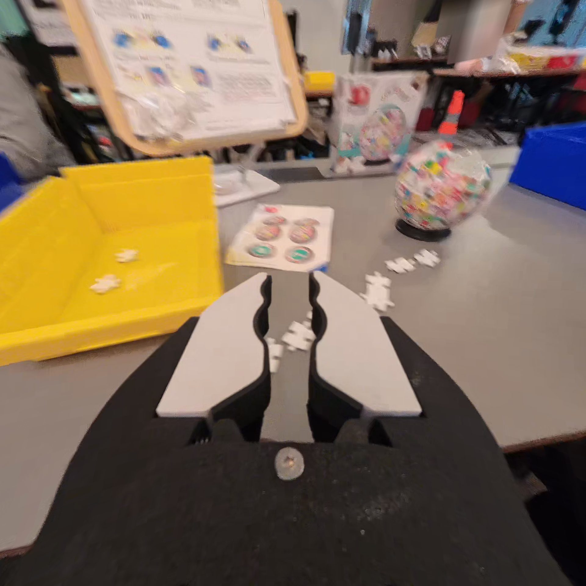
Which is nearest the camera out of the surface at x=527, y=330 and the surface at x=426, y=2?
surface at x=527, y=330
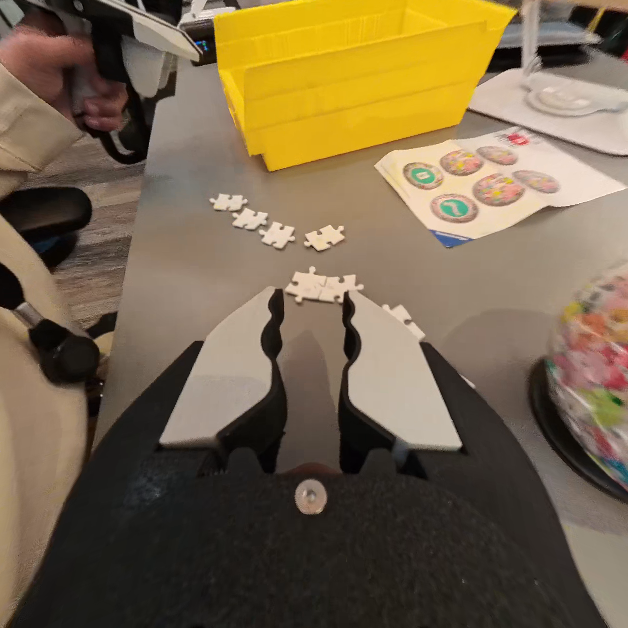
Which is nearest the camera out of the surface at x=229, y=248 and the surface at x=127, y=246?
surface at x=229, y=248
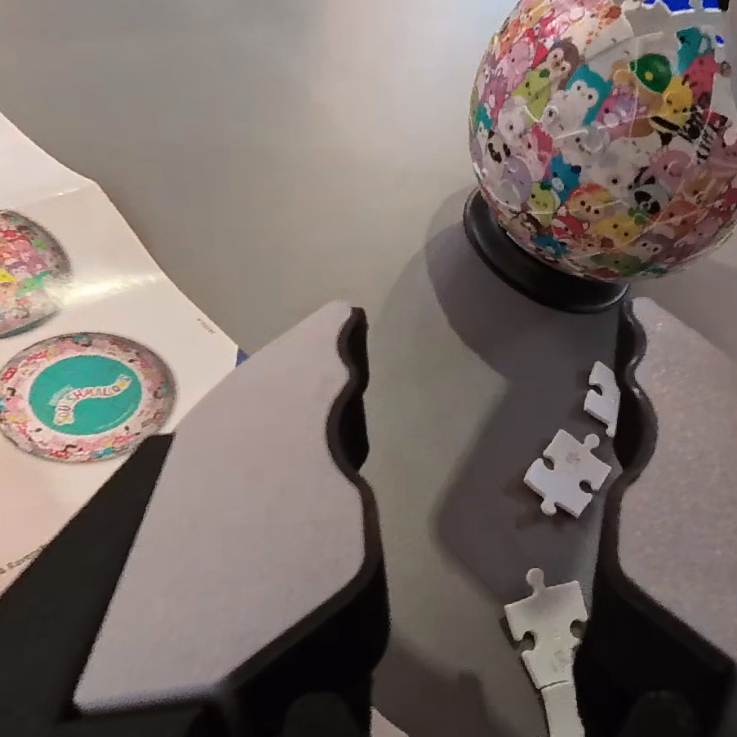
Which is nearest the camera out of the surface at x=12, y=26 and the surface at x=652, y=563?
surface at x=652, y=563
